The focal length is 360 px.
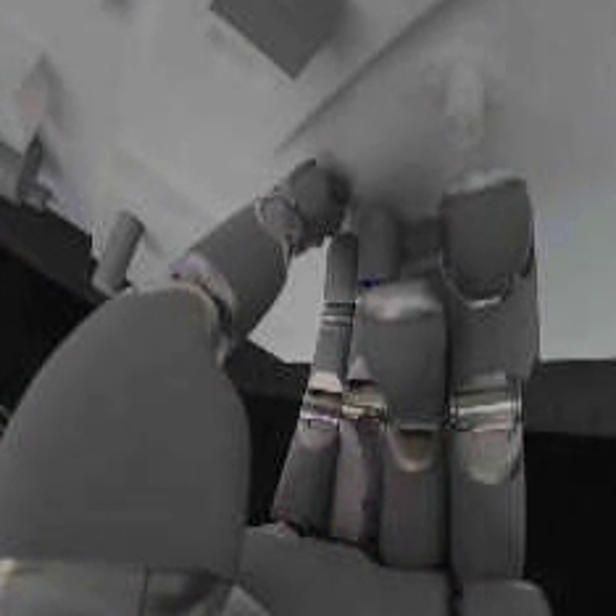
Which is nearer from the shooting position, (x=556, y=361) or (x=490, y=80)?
(x=490, y=80)

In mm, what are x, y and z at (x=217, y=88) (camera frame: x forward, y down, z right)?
(104, -56, -28)

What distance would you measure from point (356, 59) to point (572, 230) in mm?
84

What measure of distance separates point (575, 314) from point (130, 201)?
0.698 feet

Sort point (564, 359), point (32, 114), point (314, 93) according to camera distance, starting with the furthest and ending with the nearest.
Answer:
point (564, 359) > point (32, 114) > point (314, 93)

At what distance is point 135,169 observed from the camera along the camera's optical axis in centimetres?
15.2

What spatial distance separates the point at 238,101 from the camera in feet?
0.348

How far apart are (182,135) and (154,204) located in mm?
43

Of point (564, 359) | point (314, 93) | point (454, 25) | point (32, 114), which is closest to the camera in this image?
point (454, 25)

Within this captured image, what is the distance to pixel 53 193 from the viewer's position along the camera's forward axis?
214mm

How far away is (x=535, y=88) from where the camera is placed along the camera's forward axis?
0.075 meters

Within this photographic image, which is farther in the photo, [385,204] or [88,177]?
[88,177]

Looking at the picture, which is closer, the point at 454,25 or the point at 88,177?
the point at 454,25

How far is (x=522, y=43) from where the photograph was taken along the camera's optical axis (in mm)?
68

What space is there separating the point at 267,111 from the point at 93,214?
183 millimetres

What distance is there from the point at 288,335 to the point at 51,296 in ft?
1.517

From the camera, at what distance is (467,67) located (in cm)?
7.9

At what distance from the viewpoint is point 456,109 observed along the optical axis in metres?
0.073

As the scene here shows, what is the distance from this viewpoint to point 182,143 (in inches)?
5.22

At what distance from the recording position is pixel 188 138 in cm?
12.9

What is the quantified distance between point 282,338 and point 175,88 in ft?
0.682

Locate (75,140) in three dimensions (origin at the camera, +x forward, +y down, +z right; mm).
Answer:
(153, -71, -118)

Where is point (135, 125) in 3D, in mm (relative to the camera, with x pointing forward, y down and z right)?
(131, -62, -70)
